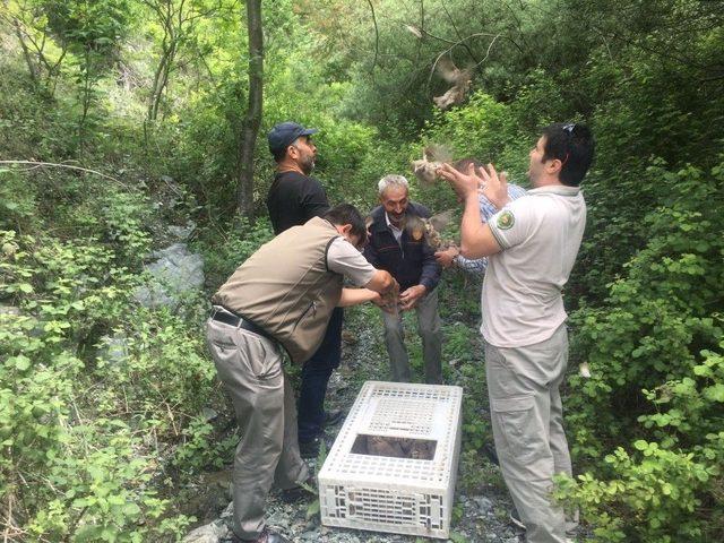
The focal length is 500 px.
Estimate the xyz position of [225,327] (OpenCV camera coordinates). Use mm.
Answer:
(-701, 288, 2588)

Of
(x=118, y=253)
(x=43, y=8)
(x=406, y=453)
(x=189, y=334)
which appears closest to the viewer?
(x=406, y=453)

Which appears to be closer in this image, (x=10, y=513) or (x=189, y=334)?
(x=10, y=513)

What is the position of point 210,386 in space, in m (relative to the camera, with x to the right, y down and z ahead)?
(-1.11, 0.84, 3.70)

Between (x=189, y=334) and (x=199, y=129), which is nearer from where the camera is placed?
(x=189, y=334)

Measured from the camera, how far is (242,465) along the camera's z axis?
8.77ft

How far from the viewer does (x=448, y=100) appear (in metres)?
8.50

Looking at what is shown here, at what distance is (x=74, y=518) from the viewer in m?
2.20

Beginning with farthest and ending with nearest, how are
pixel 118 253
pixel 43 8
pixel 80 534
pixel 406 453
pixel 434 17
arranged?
pixel 434 17
pixel 43 8
pixel 118 253
pixel 406 453
pixel 80 534

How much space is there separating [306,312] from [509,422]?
3.86 ft

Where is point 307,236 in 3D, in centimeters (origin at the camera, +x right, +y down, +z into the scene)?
(-29, -19, 270)

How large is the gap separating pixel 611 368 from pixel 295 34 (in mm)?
7922

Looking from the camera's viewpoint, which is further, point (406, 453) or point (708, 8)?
point (708, 8)

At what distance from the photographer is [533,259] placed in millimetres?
2320

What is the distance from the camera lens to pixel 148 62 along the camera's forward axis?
30.7 feet

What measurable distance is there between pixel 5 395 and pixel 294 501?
1.72 metres

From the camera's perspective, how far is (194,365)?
3451 millimetres

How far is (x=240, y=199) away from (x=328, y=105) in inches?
219

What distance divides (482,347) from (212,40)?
19.0ft

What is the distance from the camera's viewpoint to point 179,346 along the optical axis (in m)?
3.47

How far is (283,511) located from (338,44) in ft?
42.8

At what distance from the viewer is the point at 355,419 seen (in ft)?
10.00

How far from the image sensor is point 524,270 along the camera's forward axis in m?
2.36
